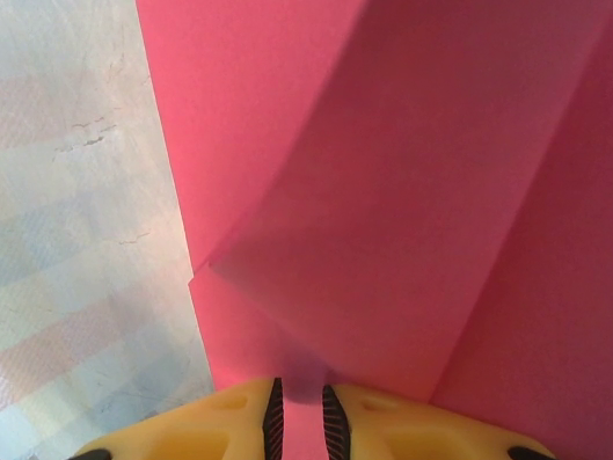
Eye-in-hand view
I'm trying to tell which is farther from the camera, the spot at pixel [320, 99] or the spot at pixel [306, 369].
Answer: The spot at pixel [306, 369]
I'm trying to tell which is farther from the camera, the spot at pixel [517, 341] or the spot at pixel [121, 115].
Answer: The spot at pixel [121, 115]
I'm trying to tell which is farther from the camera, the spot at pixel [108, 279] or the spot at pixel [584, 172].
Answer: The spot at pixel [108, 279]
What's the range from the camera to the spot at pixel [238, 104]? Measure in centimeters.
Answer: 7.5 centimetres
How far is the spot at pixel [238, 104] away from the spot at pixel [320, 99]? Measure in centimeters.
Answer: 1.7 centimetres
